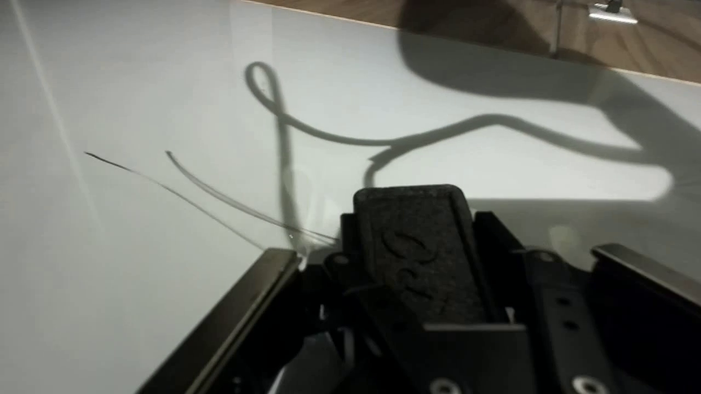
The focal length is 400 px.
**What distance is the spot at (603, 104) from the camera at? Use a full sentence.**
Relative to the camera, the spot at (603, 104) sits at a depth of 409 mm.

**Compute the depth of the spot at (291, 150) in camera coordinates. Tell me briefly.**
The spot at (291, 150) is at a depth of 294 mm.

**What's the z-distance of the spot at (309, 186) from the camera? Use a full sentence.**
Along the camera's viewing axis, the spot at (309, 186) is 260 mm out.

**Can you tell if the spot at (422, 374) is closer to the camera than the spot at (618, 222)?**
Yes

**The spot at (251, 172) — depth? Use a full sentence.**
The image puts the spot at (251, 172) at a depth of 269 mm.

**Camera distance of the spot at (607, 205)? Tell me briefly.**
The depth of the spot at (607, 205) is 267 mm.

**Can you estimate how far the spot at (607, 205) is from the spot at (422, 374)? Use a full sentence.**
The spot at (422, 374) and the spot at (607, 205) are 253 mm apart.

